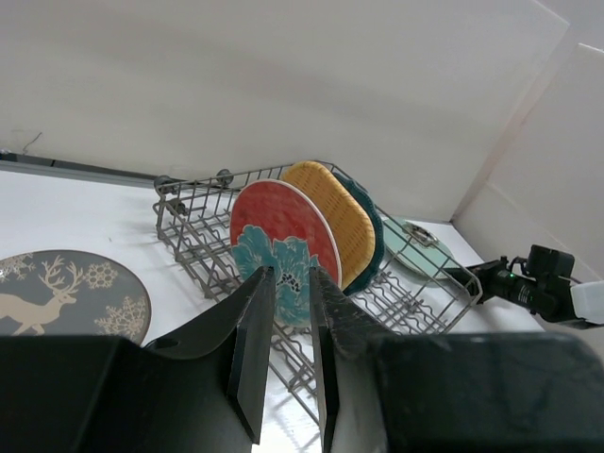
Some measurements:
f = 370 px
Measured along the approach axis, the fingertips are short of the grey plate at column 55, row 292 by 0.15 meters.
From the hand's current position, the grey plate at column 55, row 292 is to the left.
